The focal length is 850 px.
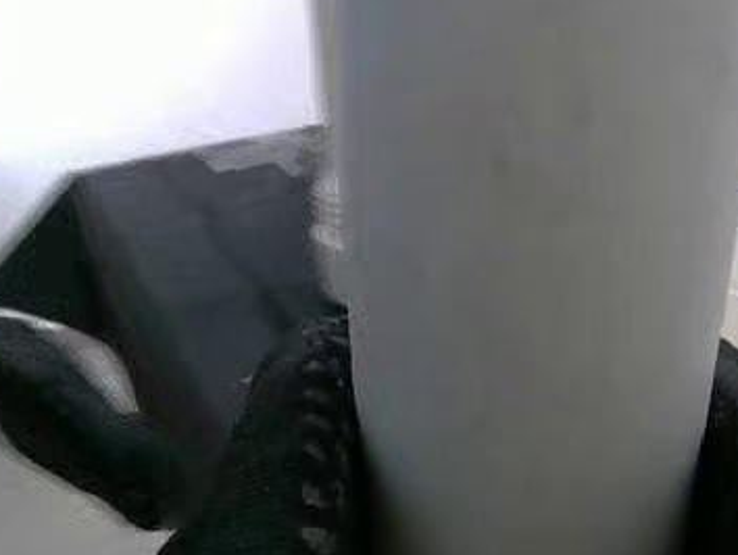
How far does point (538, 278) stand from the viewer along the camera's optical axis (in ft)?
0.20

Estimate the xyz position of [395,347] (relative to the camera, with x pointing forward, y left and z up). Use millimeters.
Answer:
(67, -2, -6)

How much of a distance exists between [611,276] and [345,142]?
0.02 metres

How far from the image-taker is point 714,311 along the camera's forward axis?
0.214ft

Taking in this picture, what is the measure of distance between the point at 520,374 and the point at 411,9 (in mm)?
27

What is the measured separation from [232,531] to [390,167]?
29 millimetres

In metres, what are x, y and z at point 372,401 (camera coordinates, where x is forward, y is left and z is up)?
(0.071, 0.000, -0.011)

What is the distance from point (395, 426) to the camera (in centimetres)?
7.0

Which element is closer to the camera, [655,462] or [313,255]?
[655,462]

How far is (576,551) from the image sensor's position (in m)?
0.07

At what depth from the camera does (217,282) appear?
1.503ft

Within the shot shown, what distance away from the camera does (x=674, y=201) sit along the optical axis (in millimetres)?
59

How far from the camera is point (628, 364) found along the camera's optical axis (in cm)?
6.2

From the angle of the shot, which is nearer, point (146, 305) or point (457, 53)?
point (457, 53)

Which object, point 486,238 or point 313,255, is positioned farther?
point 313,255

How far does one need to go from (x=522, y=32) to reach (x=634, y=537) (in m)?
0.04

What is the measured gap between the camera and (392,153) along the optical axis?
0.06 meters

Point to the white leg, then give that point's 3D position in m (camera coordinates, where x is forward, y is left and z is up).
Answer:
(528, 284), at (0.060, -0.011, -0.001)
